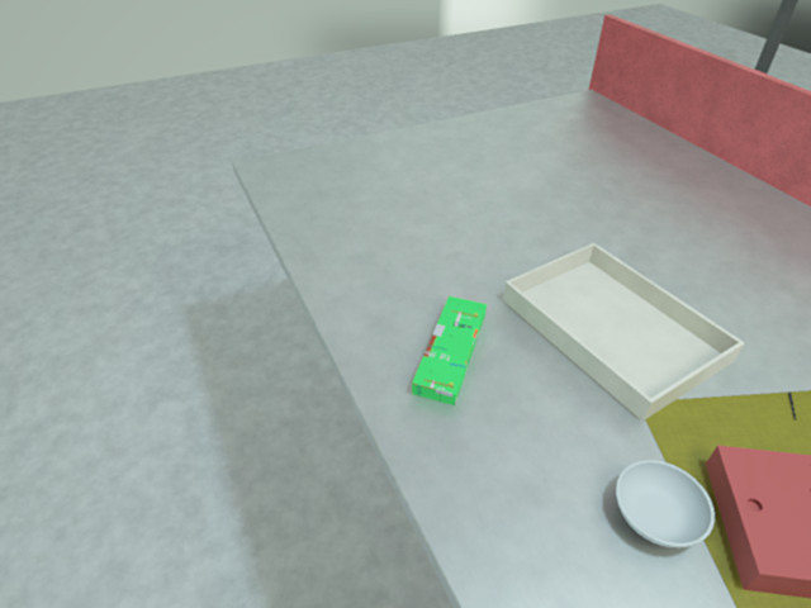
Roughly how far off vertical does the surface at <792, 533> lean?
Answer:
About 90°
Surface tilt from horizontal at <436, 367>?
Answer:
About 0°
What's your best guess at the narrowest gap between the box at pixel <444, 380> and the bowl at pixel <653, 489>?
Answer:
About 24 centimetres
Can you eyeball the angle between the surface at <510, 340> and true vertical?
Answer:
About 90°
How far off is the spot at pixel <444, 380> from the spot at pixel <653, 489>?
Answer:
About 31 centimetres
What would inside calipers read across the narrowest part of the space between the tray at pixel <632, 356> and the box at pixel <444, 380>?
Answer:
About 5 centimetres
